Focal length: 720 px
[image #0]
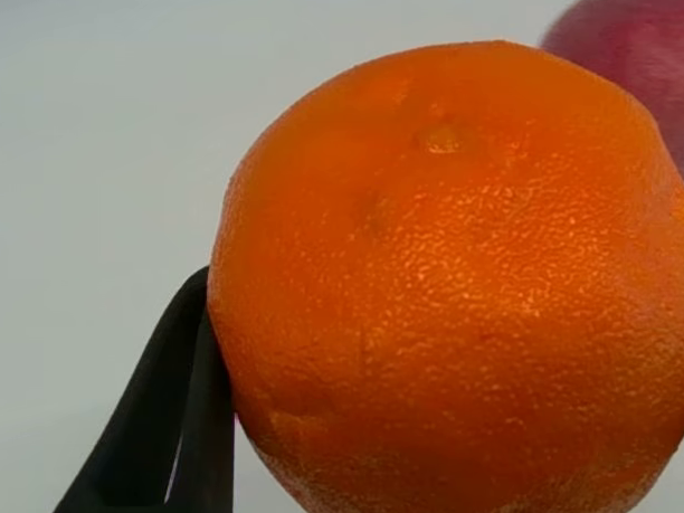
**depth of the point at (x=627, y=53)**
Approx. 7.6 inches.

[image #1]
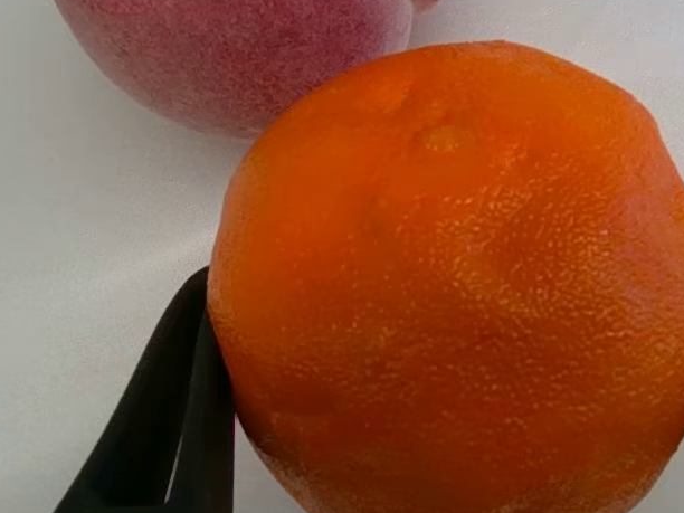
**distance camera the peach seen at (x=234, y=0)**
Approx. 4.2 inches.

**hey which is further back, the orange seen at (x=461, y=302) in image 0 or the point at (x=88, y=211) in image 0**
The point at (x=88, y=211) in image 0.

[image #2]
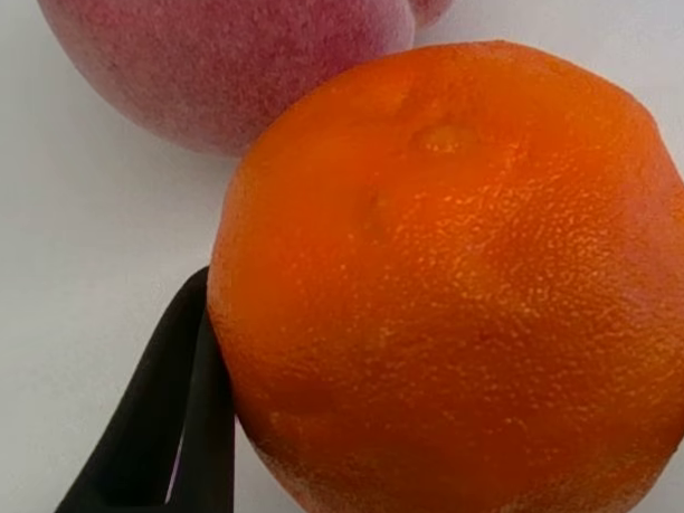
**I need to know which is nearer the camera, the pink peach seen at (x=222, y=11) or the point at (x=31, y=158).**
The pink peach seen at (x=222, y=11).

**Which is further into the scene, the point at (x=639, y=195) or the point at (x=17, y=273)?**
The point at (x=17, y=273).

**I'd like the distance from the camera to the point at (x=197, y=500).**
Approx. 3.2 inches.

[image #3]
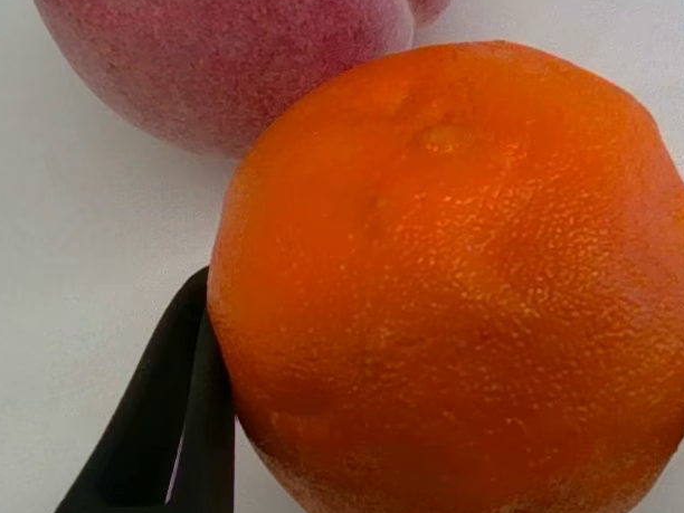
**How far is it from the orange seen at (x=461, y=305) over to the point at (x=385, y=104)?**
Approx. 1.1 inches.

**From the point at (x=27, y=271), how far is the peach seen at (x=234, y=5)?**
Approx. 3.5 inches.

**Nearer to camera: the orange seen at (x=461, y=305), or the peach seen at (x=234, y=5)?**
The orange.

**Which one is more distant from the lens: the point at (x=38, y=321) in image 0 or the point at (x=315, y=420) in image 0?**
The point at (x=38, y=321) in image 0.

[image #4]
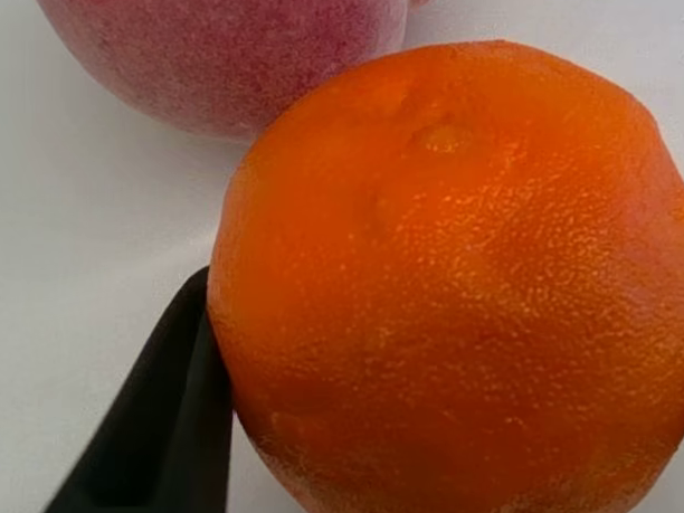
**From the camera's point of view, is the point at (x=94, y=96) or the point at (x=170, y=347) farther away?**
The point at (x=94, y=96).

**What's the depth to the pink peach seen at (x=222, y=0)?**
Approx. 4.1 inches.

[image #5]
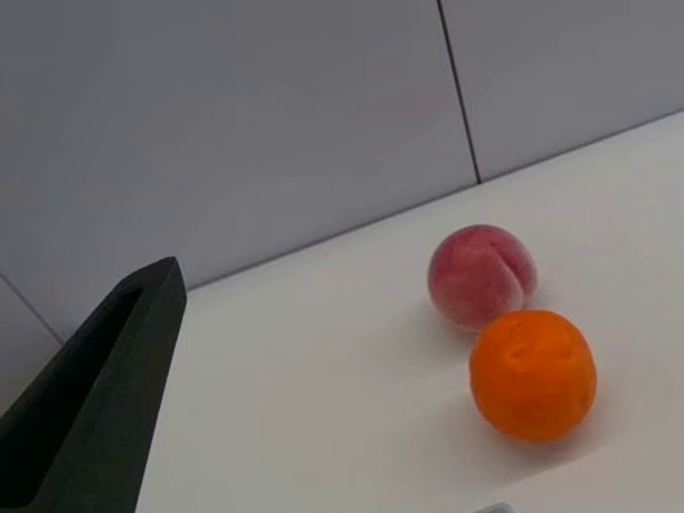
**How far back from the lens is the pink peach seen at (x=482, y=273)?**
Approx. 18.4 inches.

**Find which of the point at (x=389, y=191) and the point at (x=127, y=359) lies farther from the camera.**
The point at (x=389, y=191).

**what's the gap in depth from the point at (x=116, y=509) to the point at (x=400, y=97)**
Approx. 19.3 inches.

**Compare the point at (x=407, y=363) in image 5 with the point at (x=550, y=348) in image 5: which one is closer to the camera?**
The point at (x=550, y=348) in image 5.

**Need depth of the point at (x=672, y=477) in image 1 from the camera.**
Approx. 5.9 inches.

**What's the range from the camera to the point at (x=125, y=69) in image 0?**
Approx. 11.8 inches.

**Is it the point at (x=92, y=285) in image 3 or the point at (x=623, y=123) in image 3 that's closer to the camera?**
The point at (x=623, y=123) in image 3.

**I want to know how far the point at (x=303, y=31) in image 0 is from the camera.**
Approx. 11.5 inches.

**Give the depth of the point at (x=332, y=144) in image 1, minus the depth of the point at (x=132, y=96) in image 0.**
-8.2 inches.

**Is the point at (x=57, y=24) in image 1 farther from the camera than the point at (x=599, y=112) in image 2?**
Yes.

